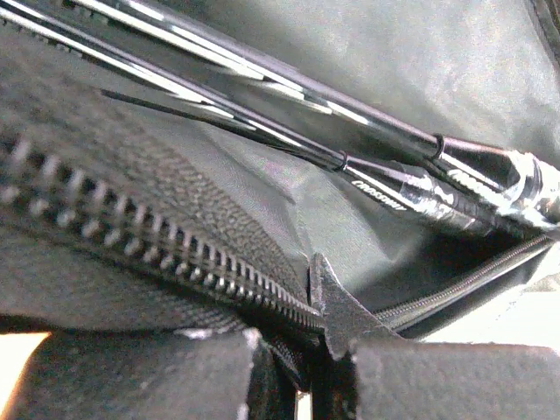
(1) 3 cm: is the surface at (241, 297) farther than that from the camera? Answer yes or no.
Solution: yes
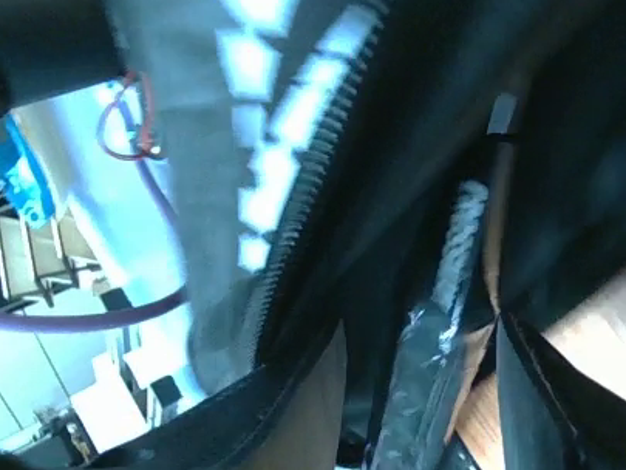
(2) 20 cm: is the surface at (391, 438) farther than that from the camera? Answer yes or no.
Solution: no
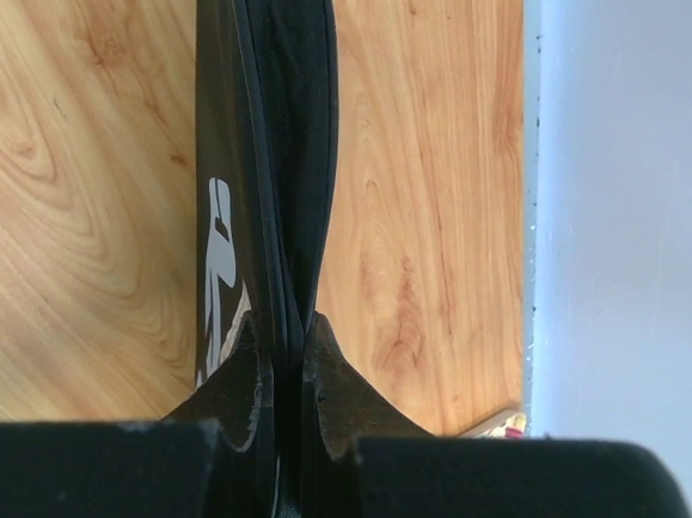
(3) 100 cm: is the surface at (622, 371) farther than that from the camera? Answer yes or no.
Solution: no
